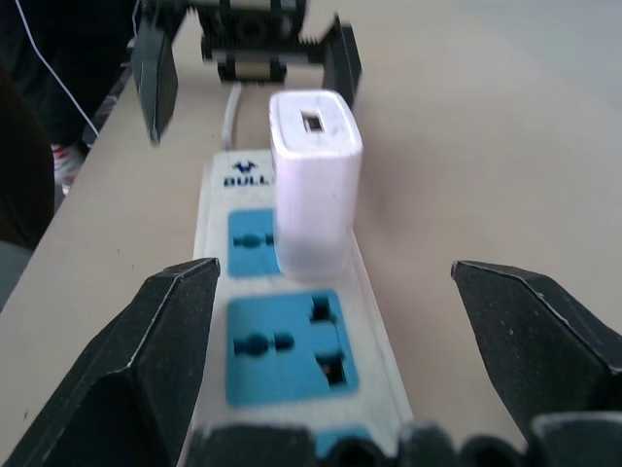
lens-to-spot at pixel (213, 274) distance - 99 mm
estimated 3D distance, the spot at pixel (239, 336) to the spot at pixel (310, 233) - 37 mm
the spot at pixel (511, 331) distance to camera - 78 mm
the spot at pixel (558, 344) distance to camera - 66 mm
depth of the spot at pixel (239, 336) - 112 mm
